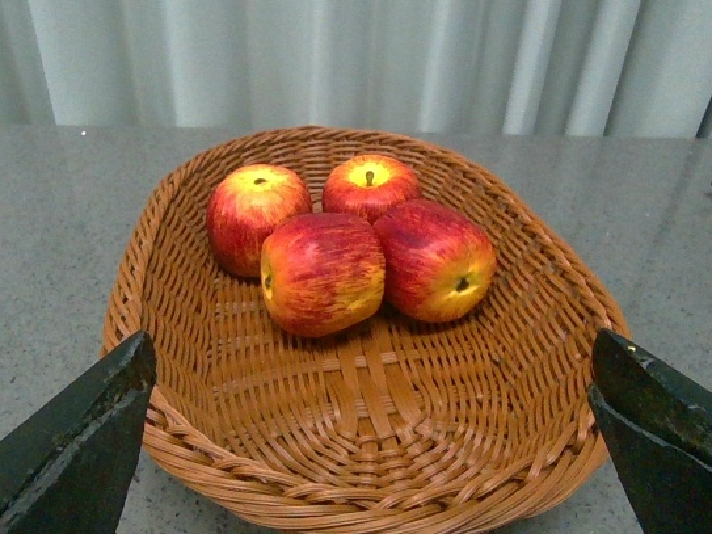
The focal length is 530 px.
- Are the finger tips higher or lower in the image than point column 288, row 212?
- lower
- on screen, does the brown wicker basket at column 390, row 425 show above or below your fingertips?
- below
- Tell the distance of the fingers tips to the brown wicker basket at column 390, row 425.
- about 16.7 cm
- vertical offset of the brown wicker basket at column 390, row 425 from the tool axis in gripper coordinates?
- 13.7 cm down
